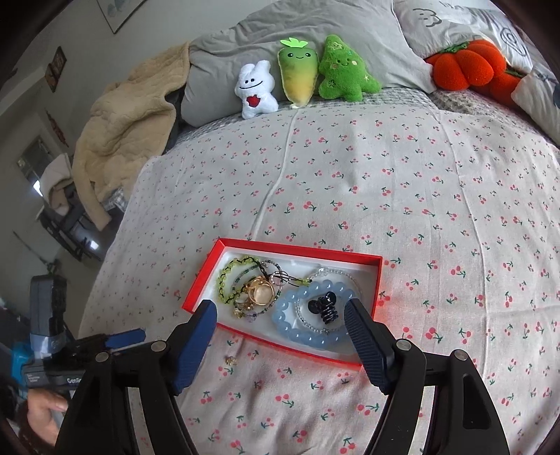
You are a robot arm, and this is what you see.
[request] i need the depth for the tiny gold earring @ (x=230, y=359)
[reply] Looks like 208 millimeters.
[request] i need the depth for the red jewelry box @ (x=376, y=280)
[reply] Looks like 168 millimeters.
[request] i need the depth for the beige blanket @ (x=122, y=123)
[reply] Looks like 594 millimeters.
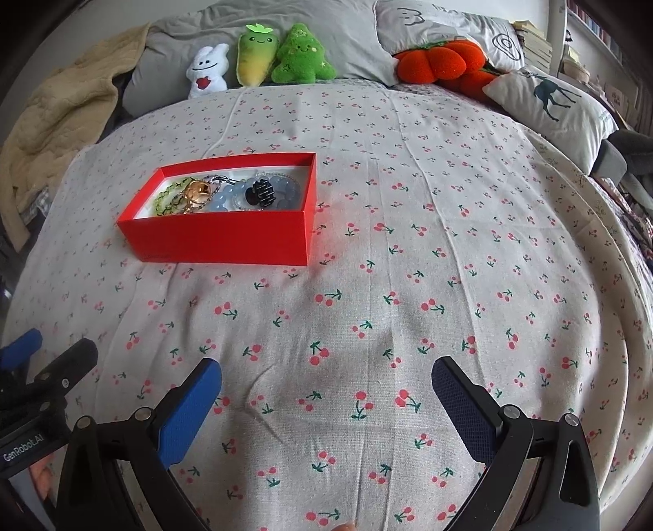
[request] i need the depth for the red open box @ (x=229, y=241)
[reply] Looks like 181 millimeters.
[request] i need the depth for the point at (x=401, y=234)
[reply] Looks like 217 millimeters.
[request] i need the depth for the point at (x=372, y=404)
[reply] Looks like 135 millimeters.
